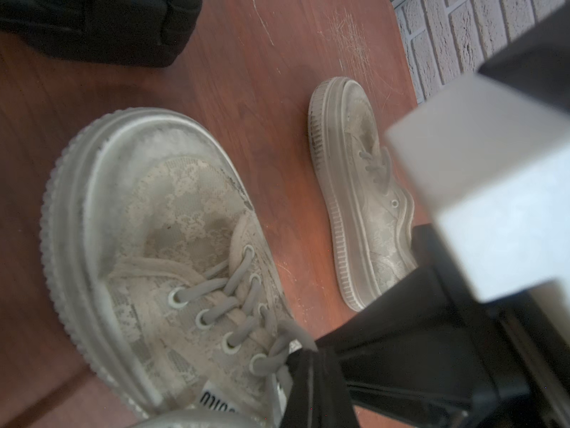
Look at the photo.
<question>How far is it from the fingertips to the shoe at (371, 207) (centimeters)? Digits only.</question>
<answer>17</answer>
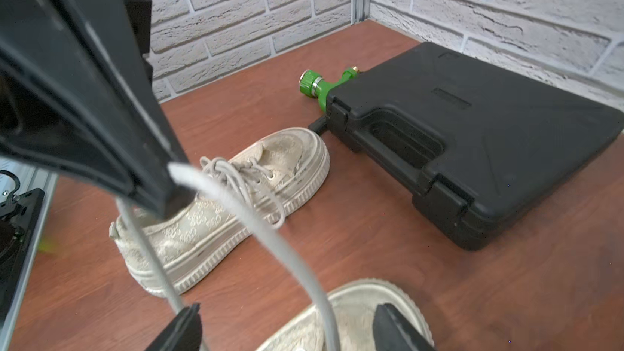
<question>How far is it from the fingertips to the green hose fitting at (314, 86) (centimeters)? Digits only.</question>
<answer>38</answer>
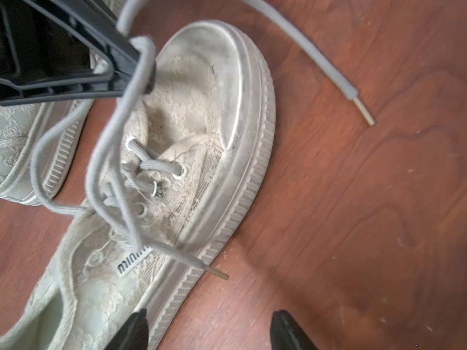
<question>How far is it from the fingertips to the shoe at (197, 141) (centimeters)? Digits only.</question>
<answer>8</answer>
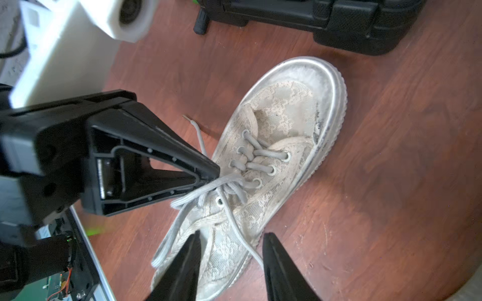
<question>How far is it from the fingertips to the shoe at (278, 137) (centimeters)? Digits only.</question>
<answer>9</answer>
